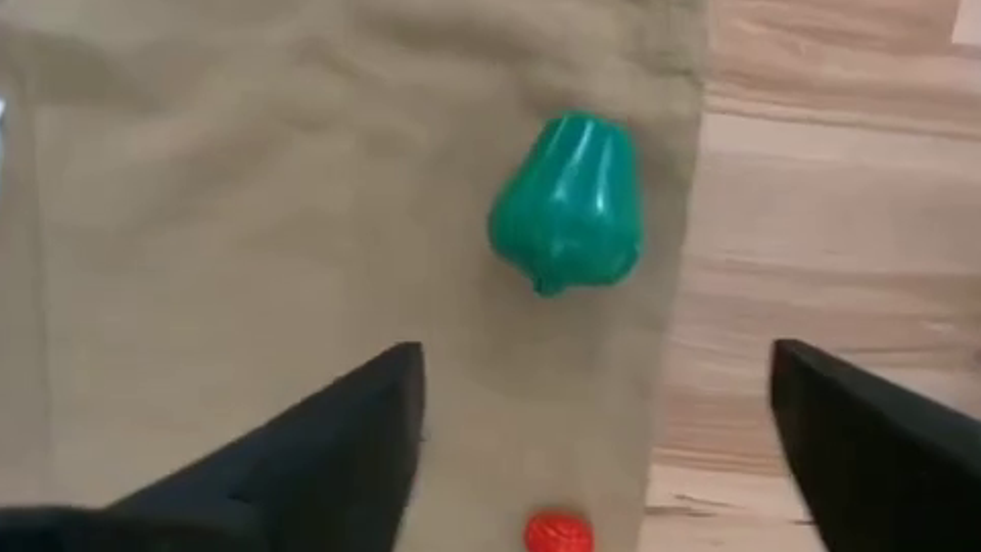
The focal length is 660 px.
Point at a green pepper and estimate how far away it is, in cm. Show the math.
Location: (569, 201)
Edge pixels: (566, 113), (566, 289)
Span in pixels = 289 - 113 = 176 px
True span ≈ 5.7 cm
Distance from the camera = focal length * true span / span in pixels = 660 * 5.7 / 176 = 21.4 cm
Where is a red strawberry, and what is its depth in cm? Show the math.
Location: (561, 544)
Edge pixels: (524, 545), (593, 545)
Span in pixels = 593 - 524 = 69 px
True span ≈ 2.7 cm
Distance from the camera = focal length * true span / span in pixels = 660 * 2.7 / 69 = 25.8 cm
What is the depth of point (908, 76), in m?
0.234
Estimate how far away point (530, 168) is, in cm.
21.5
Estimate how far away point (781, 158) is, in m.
0.239
